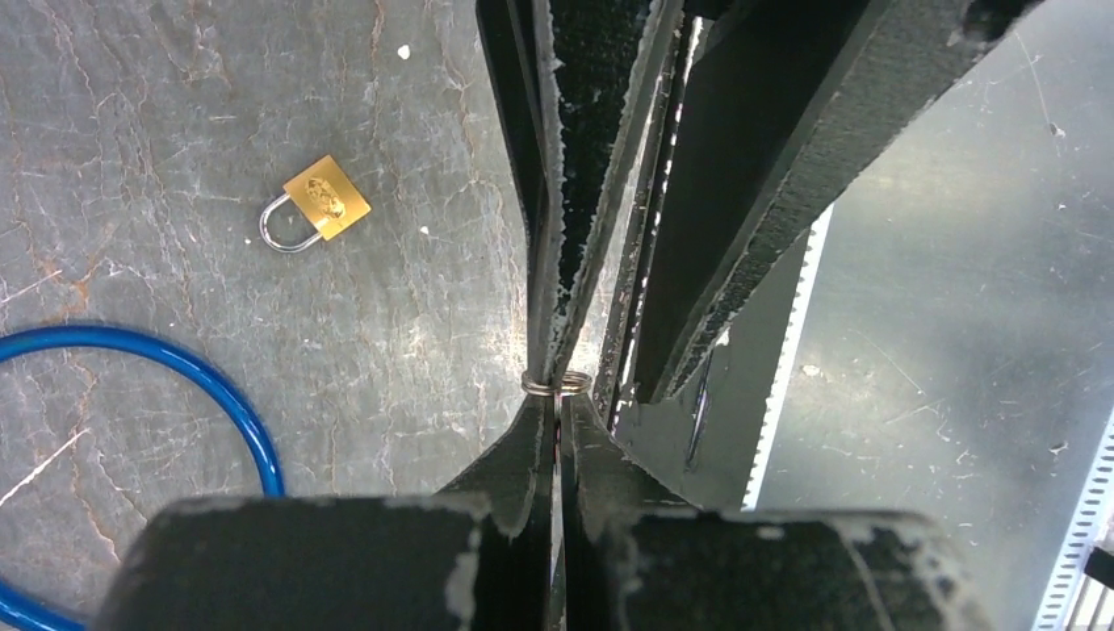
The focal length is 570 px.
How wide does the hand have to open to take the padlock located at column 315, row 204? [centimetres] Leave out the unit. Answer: 3.5
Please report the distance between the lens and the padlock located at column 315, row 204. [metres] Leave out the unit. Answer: 0.308
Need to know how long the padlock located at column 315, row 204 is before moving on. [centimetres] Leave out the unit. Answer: 6.0
